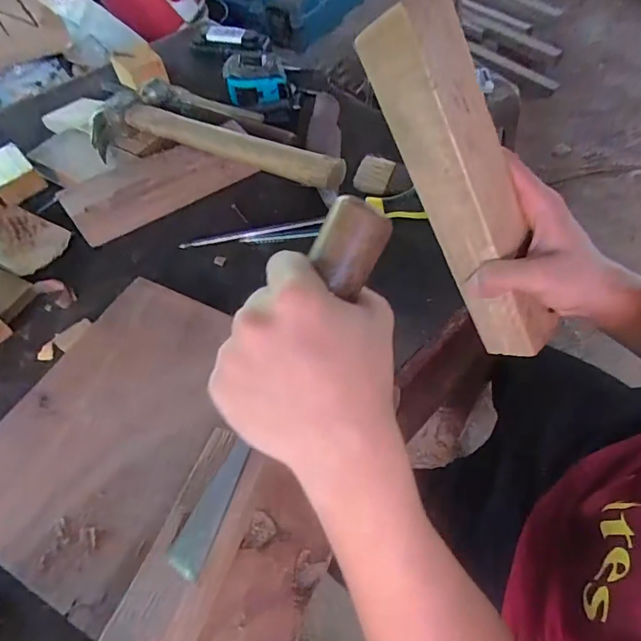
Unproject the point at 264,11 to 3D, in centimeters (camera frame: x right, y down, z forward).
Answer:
(-9.2, -53.7, 84.6)

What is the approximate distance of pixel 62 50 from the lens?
71.1 centimetres

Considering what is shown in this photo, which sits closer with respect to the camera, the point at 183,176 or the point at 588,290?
the point at 588,290

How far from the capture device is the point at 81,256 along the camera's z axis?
1.529 feet

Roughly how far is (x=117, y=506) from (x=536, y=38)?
244.0 centimetres

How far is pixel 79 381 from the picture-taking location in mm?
375

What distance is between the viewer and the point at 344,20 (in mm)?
1100

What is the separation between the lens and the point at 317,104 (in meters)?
0.54

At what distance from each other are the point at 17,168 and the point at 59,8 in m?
0.33

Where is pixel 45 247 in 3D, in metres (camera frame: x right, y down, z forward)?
(-0.250, -0.066, 0.460)

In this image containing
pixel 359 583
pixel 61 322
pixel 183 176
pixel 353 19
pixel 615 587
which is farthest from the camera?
pixel 353 19

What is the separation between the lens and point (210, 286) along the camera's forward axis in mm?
460

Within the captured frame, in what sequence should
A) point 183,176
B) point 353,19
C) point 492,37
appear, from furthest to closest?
point 492,37, point 353,19, point 183,176

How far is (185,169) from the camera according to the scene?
1.580ft

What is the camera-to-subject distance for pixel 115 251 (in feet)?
1.53

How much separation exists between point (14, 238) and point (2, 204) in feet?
0.15

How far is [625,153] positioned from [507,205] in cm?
184.6

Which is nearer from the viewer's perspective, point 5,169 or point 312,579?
point 312,579

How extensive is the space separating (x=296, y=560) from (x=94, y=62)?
755 millimetres

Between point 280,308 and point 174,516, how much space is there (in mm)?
165

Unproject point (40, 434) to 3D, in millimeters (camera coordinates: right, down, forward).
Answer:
(-197, 82, 351)

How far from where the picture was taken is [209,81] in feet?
2.22

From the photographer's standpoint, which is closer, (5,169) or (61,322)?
(61,322)
